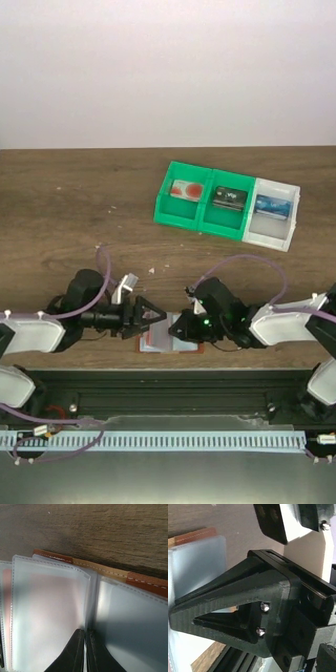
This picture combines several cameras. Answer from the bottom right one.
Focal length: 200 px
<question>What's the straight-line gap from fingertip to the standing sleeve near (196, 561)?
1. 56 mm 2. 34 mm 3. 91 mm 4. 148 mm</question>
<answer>3</answer>
